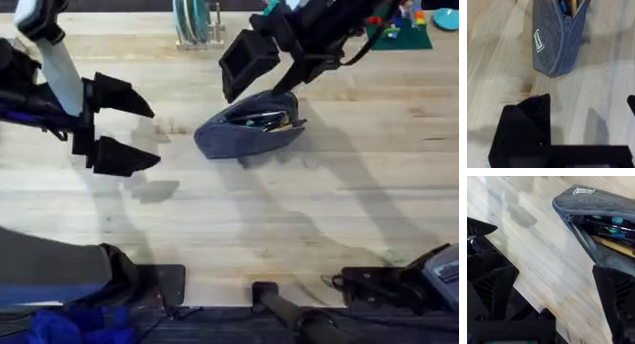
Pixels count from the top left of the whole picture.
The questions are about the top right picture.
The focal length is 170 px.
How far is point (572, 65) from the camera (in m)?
0.323
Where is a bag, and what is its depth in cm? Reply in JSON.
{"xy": [555, 42], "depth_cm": 27.0}
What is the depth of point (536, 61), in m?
0.314
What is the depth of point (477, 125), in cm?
28.4
